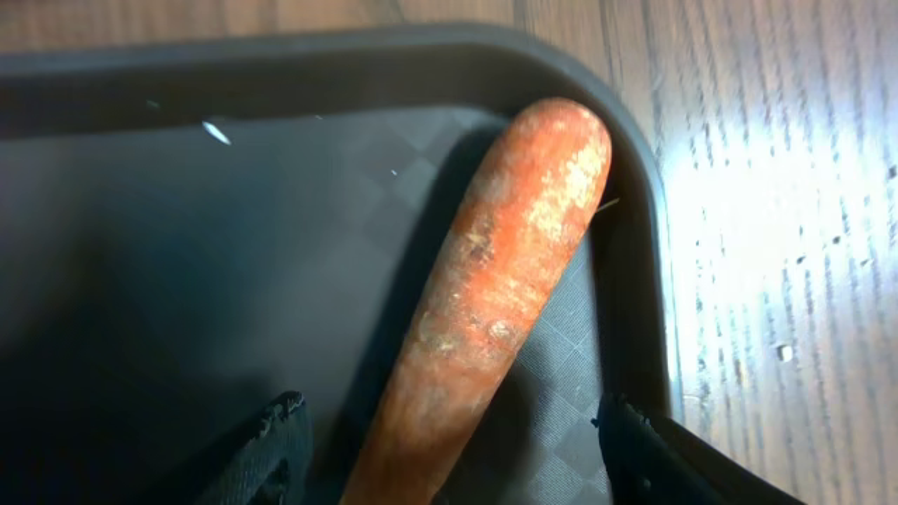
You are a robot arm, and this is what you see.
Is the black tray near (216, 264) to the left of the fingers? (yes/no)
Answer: Yes.
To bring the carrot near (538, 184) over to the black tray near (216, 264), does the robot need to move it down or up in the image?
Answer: Down.
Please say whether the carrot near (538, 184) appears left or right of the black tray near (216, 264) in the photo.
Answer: Right.
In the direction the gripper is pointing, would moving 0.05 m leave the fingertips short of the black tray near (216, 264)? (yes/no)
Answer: No.
